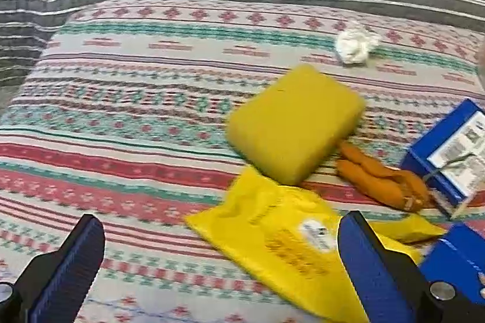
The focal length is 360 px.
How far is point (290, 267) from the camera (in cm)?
17.7
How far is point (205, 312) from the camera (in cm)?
17.7
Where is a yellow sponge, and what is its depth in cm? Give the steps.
Pixel: (292, 126)
Edges: (265, 89), (329, 154)
Size in the image = sqrt((329 - 265)**2 + (154 - 89)**2) = 91 px
Actual size ~ 6.2 cm
Depth = focal length * actual size / size in the image = 360 * 6.2 / 91 = 24.5 cm
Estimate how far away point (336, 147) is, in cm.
23.5
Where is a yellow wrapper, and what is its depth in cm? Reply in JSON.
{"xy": [272, 228], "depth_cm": 20.2}
